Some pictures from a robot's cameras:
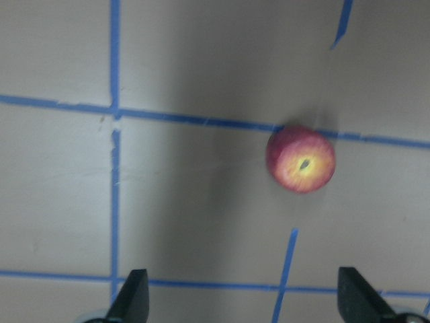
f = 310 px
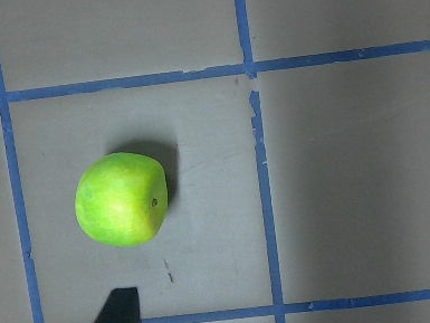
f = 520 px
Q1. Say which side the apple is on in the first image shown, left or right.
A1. right

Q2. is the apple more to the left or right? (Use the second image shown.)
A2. left

